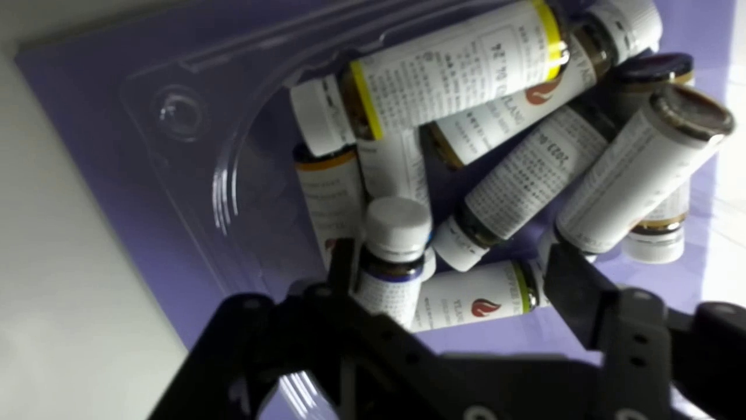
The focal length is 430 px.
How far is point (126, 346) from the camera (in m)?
0.23
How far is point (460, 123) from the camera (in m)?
0.14
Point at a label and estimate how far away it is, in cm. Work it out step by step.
Position in the image: (491, 56)
Opposite edges: (361, 101), (558, 32)
Size in the image = √((558 - 361)² + (101 - 32)²) = 209 px
Physical size ≈ 5.5 cm
Distance from the camera = focal length · physical size / size in the image = 430 · 5.5 / 209 = 11.3 cm
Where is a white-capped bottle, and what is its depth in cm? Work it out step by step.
Position in the image: (397, 219)
Opposite edges: (361, 254), (423, 266)
Size in the image = √((423 - 361)² + (266 - 254)²) = 63 px
Physical size ≈ 2.3 cm
Distance from the camera = focal length · physical size / size in the image = 430 · 2.3 / 63 = 15.7 cm
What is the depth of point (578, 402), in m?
0.08
